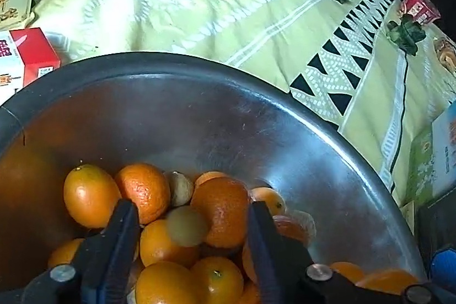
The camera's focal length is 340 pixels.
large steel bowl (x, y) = x=198, y=110
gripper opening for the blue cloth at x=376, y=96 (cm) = Blue cloth not found
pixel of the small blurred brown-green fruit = x=188, y=225
